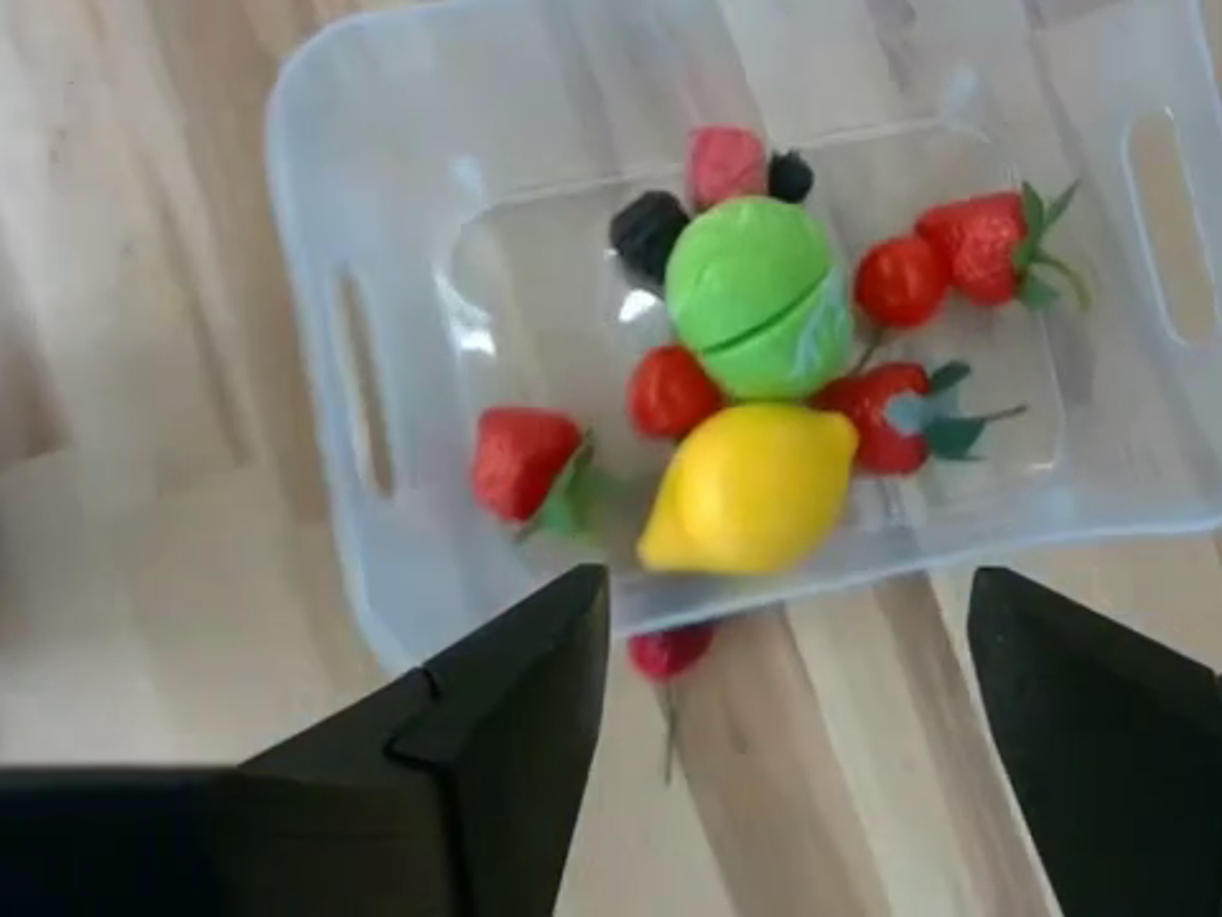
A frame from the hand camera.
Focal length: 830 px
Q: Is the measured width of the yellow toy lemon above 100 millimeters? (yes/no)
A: No.
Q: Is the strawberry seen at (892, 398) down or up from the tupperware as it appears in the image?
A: Down.
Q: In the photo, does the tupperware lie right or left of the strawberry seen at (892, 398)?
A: Left.
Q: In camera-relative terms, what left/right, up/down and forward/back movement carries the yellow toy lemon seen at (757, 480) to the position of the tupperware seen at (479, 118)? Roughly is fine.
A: Left 81 millimeters, up 106 millimeters, forward 40 millimeters.
